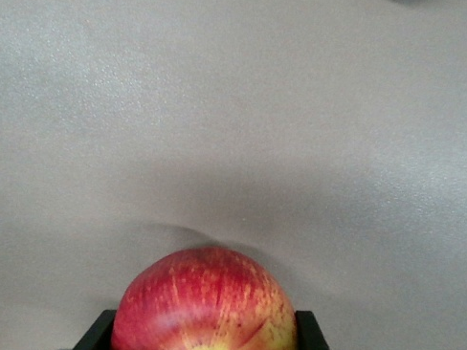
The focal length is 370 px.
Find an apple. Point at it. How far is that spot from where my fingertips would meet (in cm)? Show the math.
Where the fingertips would meet: at (207, 338), depth ≈ 16.4 cm
Apple: at (205, 344), depth ≈ 12.1 cm
Ahead = object depth - fingertip depth = 12.1 - 16.4 = -4.3 cm
Right of the fingertips ≈ 0.2 cm
Down from the fingertips ≈ -1.4 cm
Distance = √(ahead² + right² + down²) = √((-4.3)² + 0.2² + (-1.4)²) = 4.5 cm
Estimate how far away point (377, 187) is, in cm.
18.2
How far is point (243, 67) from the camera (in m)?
0.170
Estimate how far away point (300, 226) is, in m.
0.183
